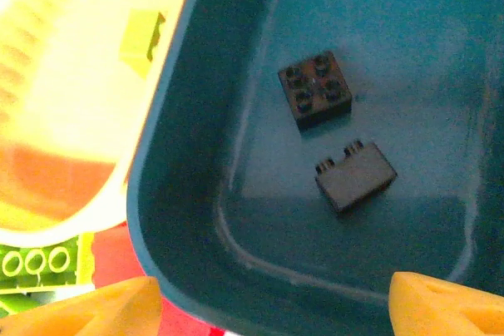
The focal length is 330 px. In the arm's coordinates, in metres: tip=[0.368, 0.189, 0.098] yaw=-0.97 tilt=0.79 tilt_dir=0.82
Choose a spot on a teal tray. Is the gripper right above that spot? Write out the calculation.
Teal tray: at (208, 243)
Spot straight below the gripper: (305, 283)
Gap right in the image ~ -0.049 m
Gap up in the image ~ 0.021 m
Image right, in the arm's axes = (cos(yaw), sin(yaw)) = (cos(-0.97), sin(-0.97)) = (0.565, -0.825)
Image up, in the arm's axes = (-sin(yaw), cos(yaw)) = (0.825, 0.565)
Move = gap right * image right + gap up * image up = -0.049 * (0.565, -0.825) + 0.021 * (0.825, 0.565) = (-0.010, 0.052) m
New position = tip + move = (0.368, 0.189) + (-0.010, 0.052) = (0.358, 0.241) m
Length of the move = sqrt((-0.010)**2 + 0.052**2) = 0.053 m
Lined up (within 0.02 m)? 0.053 >= 0.02, so no
